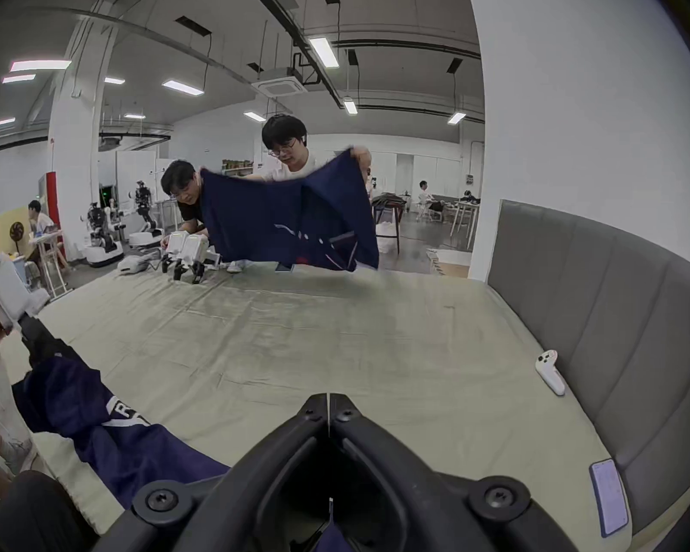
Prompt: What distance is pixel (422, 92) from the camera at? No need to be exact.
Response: ~701 centimeters

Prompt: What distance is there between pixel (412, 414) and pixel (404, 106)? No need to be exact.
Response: ~946 centimeters

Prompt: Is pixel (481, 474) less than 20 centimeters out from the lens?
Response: Nope

